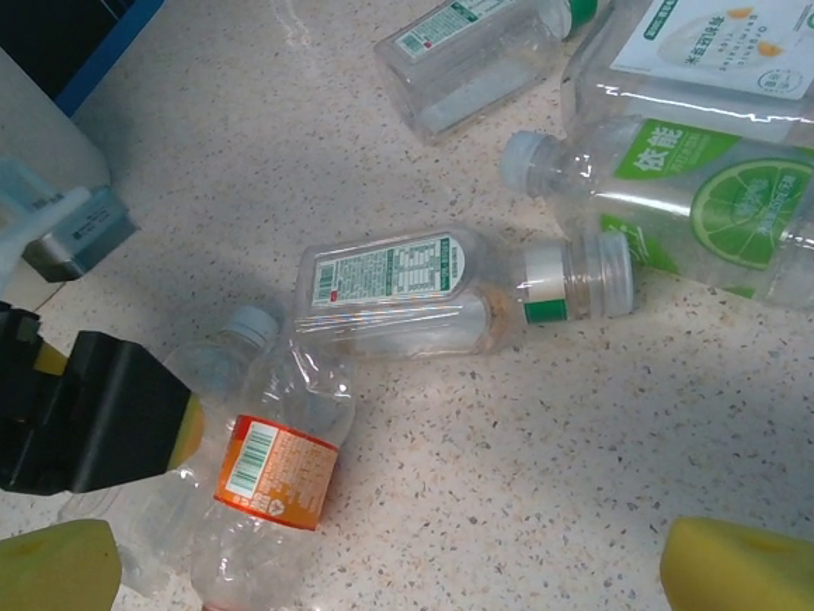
Lining up the fingers on the white label near <765, 48> means moving them 178 mm right and 83 mm up.
For the tool tip to get to the lime-labelled bottle near <716, 209>, move it 138 mm right, 22 mm up and 160 mm forward.
The approach depth from the fingertips to the white label near <765, 48> is about 222 mm.
